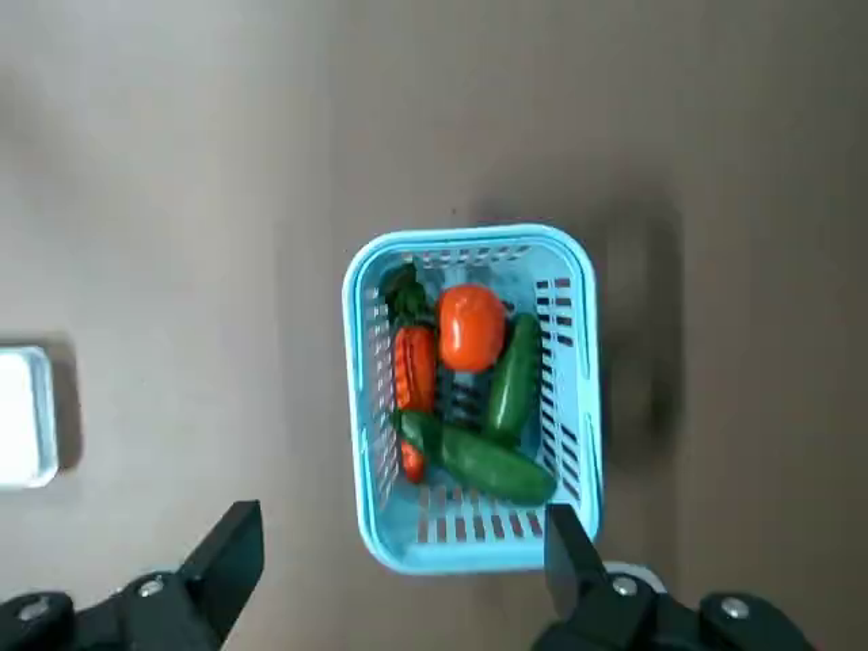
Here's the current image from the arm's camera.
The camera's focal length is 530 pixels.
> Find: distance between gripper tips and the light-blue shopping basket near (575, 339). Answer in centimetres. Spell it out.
Thirty-one centimetres.
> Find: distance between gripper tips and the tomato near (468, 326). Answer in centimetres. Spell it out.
Thirty-four centimetres.
